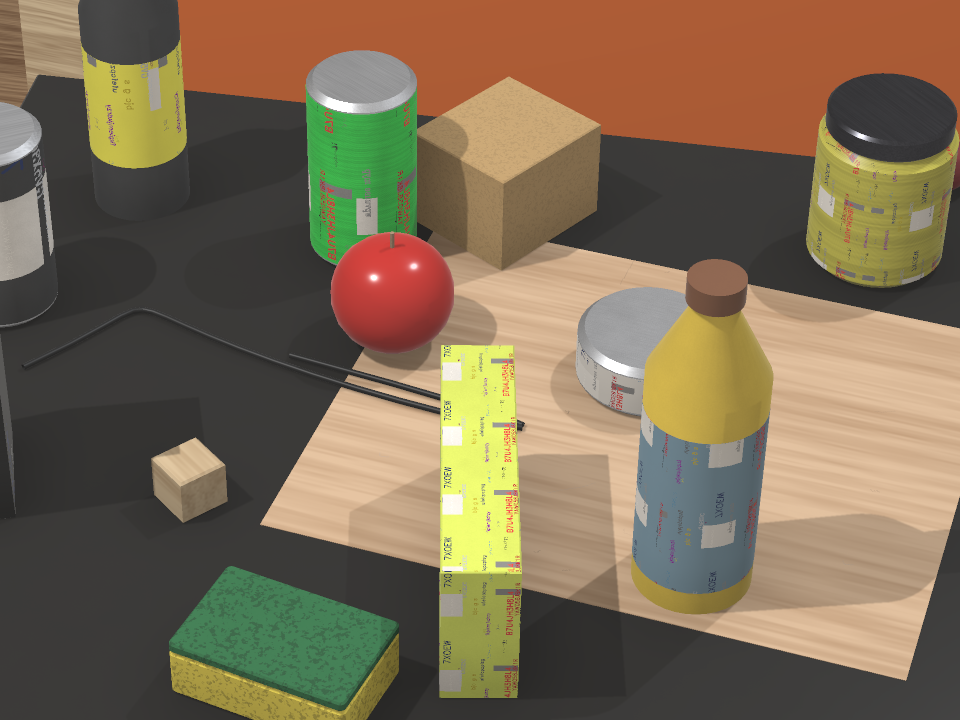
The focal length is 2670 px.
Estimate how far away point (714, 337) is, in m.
1.31
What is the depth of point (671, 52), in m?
1.87
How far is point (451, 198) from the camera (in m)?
1.64
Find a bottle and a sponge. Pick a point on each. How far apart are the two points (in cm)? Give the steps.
Bottle: pixel (702, 450), depth ≈ 133.5 cm
Sponge: pixel (282, 652), depth ≈ 133.2 cm
Difference across the image ≈ 23.2 cm
Depth difference = 133.5 - 133.2 = 0.3 cm
Total distance = √(difference across the image² + depth difference²) = √(23.2² + 0.3²) = 23.2 cm
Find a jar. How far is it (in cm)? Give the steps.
Pixel: (883, 180)
Edges: (867, 286), (897, 74)
Size in the image = √((897 - 867)² + (286 - 74)²) = 214 px
Real size ≈ 12.9 cm
Distance from the camera = focal length · real size / size in the image = 2670 · 12.9 / 214 = 160.9 cm
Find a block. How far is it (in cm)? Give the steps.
Pixel: (189, 479)
Edges: (174, 447), (204, 511)
Size in the image = √((204 - 174)² + (511 - 447)²) = 71 px
Real size ≈ 3.9 cm
Distance from the camera = focal length · real size / size in the image = 2670 · 3.9 / 71 = 146.7 cm
